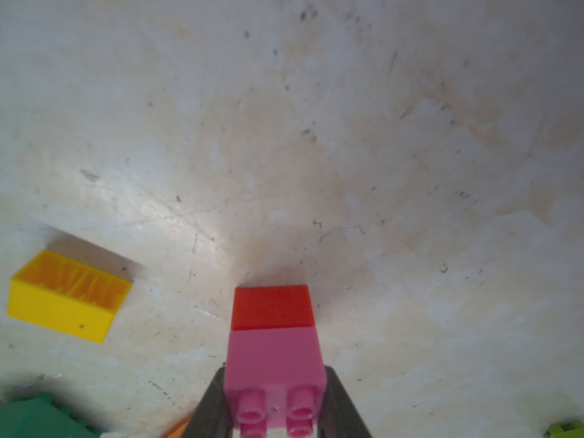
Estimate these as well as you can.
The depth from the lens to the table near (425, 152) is 8.2cm.
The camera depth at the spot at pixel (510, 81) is 7.5cm.
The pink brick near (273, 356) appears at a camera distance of 7.8cm.
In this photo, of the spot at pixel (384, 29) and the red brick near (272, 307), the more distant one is the red brick near (272, 307).
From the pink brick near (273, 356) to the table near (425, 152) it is 7.8cm.
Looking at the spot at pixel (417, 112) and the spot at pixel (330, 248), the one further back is the spot at pixel (330, 248).
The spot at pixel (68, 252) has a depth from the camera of 8.7cm.
